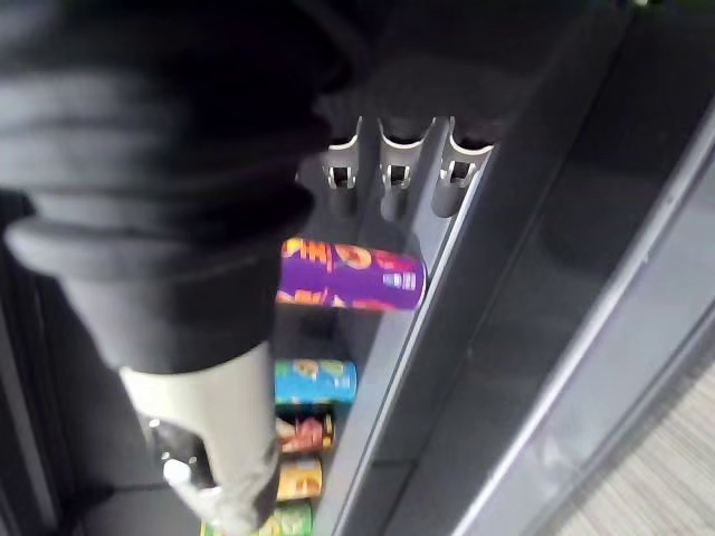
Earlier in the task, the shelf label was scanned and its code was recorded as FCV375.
[request] Distance from camera: which is greater, the spot at pixel 266,295 or the spot at pixel 136,22?
[reply] The more distant is the spot at pixel 266,295.
[request] distance from camera to the spot at pixel 345,396?
[reply] Estimated at 53.3 centimetres.
[request] Identify the one closer to the camera: the purple can @ 352,276 or the spot at pixel 108,342.
[reply] The spot at pixel 108,342 is nearer.
[request] am i right that the spot at pixel 677,486 is further from camera than the spot at pixel 161,307
(yes/no)
[reply] Yes.
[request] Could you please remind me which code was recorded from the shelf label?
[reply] The code recorded from the shelf label was FCV375.
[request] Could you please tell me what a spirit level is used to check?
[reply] Whether a surface is level or plumb
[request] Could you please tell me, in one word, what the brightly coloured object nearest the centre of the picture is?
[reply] Can
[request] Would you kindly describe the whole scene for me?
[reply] A black and white robotic arm or gripper part fills much of the left side of the view, in front of a dark shelf or compartment. Several colourful packaged items, including purple, blue, red, orange and green ones, sit in a line along a pale ledge. A row of dark clip-like holders is above them, and a light, streaked surface shows in the lower right corner.
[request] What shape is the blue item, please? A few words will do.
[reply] A cylinder
